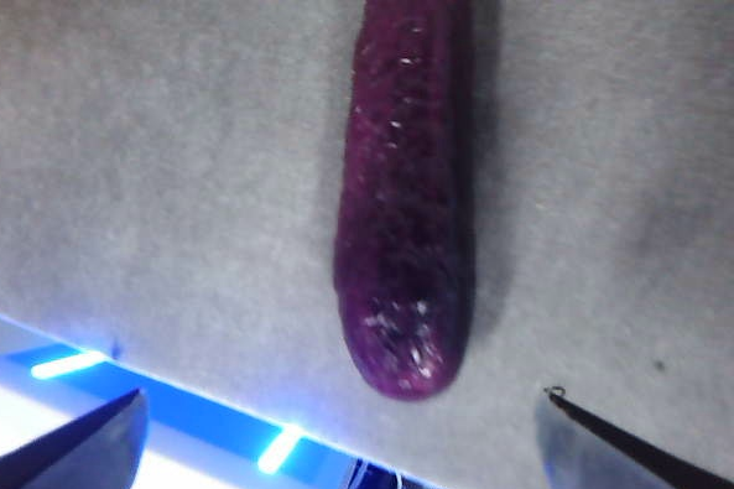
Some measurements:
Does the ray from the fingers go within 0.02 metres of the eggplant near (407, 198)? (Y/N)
N.
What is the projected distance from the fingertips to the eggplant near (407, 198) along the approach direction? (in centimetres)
Approximately 5 centimetres.
